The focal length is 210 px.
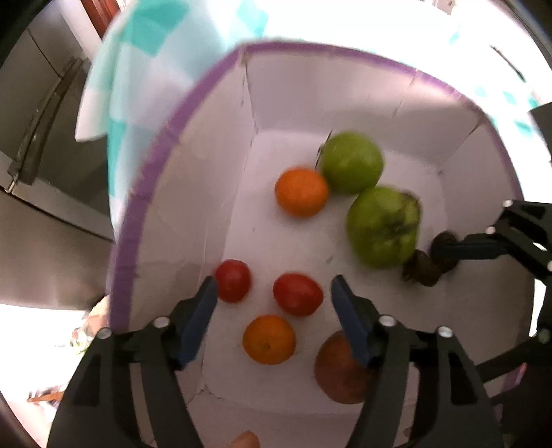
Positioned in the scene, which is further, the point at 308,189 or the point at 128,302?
the point at 308,189

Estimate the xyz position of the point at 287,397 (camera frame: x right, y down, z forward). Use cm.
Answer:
(1.1, 16.8, 16.2)

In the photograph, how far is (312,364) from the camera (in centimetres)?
17.2

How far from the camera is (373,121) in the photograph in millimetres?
201

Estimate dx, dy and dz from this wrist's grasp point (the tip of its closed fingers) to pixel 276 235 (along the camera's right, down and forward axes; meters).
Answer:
(0.000, -0.029, 0.079)

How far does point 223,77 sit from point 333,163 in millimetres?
119

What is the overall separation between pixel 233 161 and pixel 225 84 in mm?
80

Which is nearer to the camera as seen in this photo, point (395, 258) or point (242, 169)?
point (395, 258)

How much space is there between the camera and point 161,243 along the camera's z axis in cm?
11.7

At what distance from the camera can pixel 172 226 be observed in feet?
0.414

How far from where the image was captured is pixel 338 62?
144mm

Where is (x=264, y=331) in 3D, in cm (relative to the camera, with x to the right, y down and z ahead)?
(-0.9, 8.1, 15.5)

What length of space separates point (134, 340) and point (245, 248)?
147mm

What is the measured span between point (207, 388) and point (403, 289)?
23.1 centimetres

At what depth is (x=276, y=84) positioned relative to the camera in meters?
0.177

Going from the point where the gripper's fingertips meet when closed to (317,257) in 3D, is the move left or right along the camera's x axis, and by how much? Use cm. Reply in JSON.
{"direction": "right", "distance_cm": 4.0}

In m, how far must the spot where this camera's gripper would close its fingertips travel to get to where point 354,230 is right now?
0.079

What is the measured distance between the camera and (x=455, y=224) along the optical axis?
0.581ft

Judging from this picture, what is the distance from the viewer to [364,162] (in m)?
0.170

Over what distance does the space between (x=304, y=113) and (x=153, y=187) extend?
18.3 cm

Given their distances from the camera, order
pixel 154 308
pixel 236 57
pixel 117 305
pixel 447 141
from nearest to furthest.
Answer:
pixel 117 305 → pixel 154 308 → pixel 236 57 → pixel 447 141

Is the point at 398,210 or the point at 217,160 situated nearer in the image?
the point at 398,210

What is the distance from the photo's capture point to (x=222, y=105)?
0.150 metres

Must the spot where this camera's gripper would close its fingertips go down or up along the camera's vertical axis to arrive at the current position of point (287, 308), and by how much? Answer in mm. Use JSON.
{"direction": "down", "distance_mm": 32}

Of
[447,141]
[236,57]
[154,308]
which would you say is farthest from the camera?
[447,141]

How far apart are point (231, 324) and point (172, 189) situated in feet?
0.449

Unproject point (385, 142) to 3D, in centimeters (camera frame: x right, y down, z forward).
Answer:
(13.6, -10.9, 22.2)
